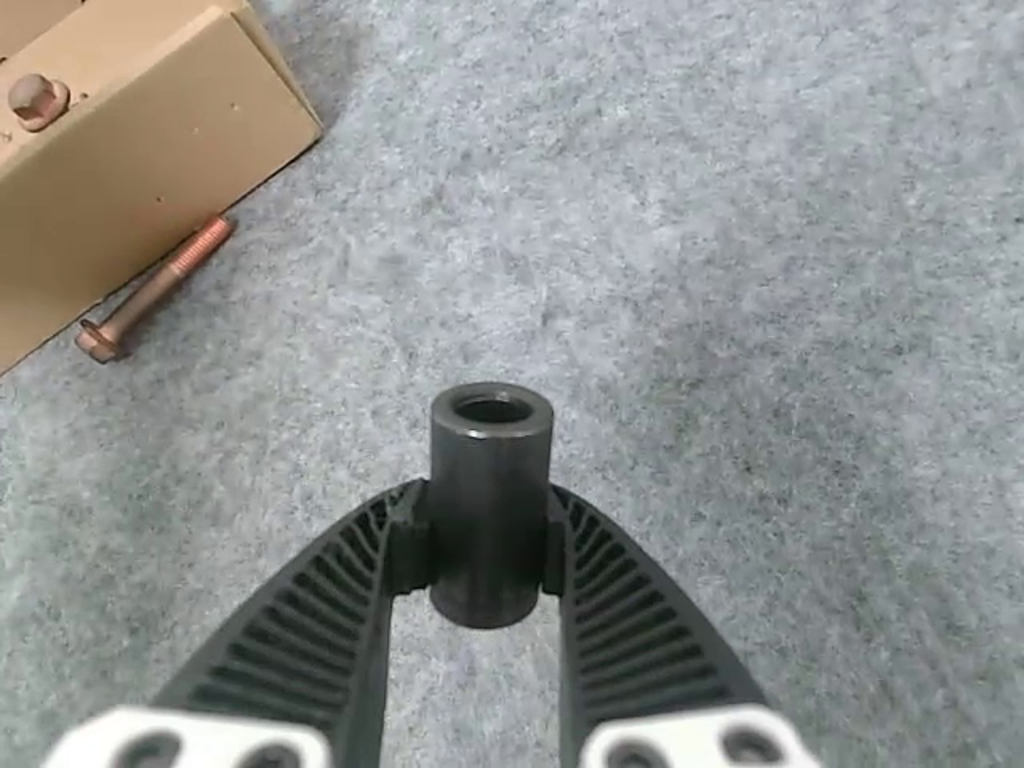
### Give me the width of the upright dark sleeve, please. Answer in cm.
2.0 centimetres

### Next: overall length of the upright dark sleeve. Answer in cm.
4.3 centimetres

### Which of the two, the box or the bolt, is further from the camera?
The bolt

